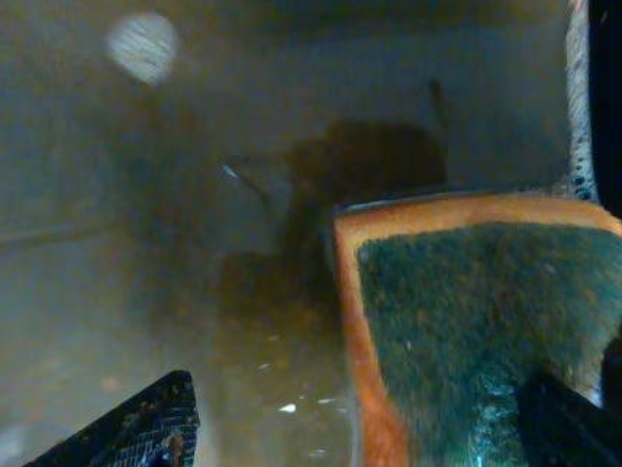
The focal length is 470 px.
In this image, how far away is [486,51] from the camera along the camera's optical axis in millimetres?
101

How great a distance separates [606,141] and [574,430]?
0.06m

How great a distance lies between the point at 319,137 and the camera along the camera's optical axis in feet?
0.35

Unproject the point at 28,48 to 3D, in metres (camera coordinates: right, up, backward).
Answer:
(-0.062, 0.041, -0.110)

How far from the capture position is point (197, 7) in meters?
0.11

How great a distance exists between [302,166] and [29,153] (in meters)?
0.06

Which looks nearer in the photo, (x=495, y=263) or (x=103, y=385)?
(x=495, y=263)

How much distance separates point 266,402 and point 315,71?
0.08m

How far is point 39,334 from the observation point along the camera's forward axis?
11.9 cm

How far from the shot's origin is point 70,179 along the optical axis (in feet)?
0.37

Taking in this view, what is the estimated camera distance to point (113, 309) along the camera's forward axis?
0.12 meters

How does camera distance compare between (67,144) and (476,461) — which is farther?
(67,144)

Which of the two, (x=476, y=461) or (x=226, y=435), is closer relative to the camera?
(x=476, y=461)

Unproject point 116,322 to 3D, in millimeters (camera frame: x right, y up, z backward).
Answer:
(-46, -21, -117)

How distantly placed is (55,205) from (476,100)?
0.325 ft

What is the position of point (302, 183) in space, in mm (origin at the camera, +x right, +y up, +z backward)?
(-2, 11, -109)

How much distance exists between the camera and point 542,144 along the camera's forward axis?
10.2 cm

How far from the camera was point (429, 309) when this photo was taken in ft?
0.26

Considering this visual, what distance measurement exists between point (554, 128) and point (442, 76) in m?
0.03

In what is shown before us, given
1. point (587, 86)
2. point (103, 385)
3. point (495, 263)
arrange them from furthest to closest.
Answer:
1. point (103, 385)
2. point (587, 86)
3. point (495, 263)

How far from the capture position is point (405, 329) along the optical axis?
0.08 meters

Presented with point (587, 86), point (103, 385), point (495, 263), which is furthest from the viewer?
point (103, 385)

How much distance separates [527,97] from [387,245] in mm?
52
